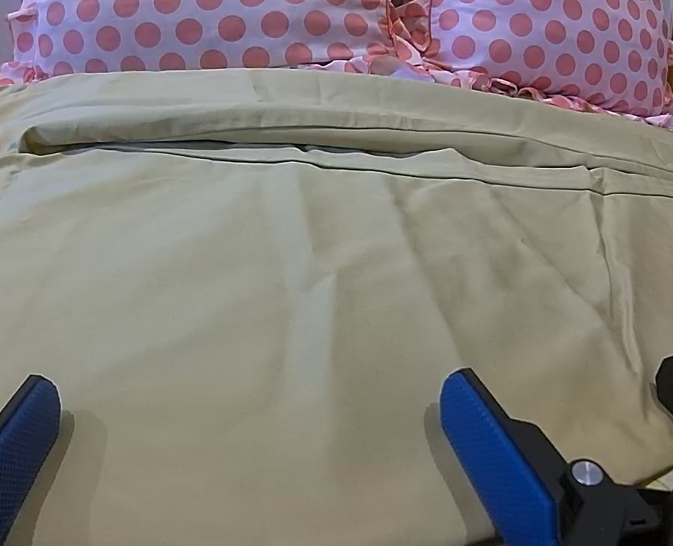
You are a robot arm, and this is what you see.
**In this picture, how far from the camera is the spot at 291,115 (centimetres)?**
25.3

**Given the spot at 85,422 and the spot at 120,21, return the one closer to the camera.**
spot at 85,422

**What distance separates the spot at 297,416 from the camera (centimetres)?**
11.3

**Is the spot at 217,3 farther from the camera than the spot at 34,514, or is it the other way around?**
spot at 217,3

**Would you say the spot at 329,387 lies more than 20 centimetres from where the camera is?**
nope

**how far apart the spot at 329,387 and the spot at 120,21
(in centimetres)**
45.3

